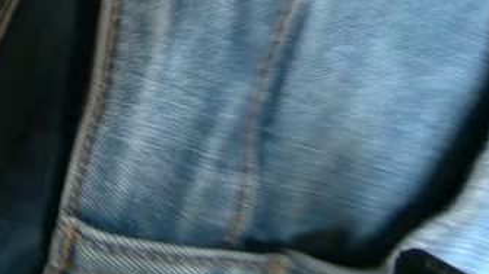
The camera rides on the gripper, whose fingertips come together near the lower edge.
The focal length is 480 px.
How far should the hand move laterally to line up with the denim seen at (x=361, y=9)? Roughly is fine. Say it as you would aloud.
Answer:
Right by four centimetres
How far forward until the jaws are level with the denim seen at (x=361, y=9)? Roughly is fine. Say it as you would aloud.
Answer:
Four centimetres
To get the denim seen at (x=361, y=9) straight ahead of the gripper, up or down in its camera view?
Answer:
Up
